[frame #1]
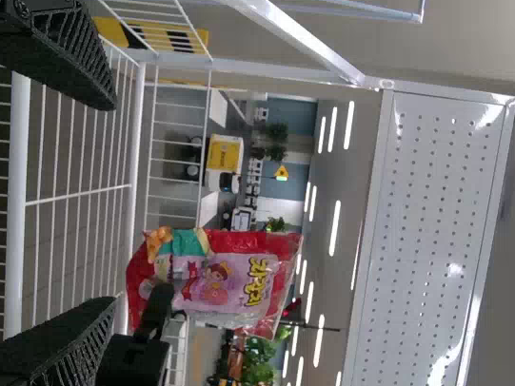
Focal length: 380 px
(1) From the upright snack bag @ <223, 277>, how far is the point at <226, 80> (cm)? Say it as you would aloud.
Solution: One hundred seventy centimetres
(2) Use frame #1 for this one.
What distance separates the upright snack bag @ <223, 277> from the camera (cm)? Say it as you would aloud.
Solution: Forty-seven centimetres
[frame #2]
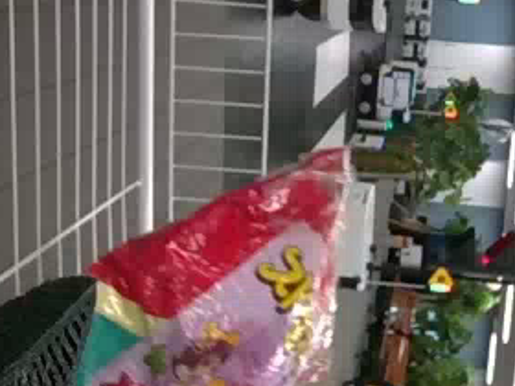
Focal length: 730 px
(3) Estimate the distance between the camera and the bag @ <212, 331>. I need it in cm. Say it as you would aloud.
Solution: Thirty-four centimetres
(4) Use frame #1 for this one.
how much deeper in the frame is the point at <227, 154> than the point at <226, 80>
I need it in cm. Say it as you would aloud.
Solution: Two hundred seventy-eight centimetres
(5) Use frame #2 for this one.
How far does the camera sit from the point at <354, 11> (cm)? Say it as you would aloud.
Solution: Four hundred sixty-four centimetres
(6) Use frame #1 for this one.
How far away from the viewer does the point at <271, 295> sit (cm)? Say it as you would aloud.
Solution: Forty-nine centimetres
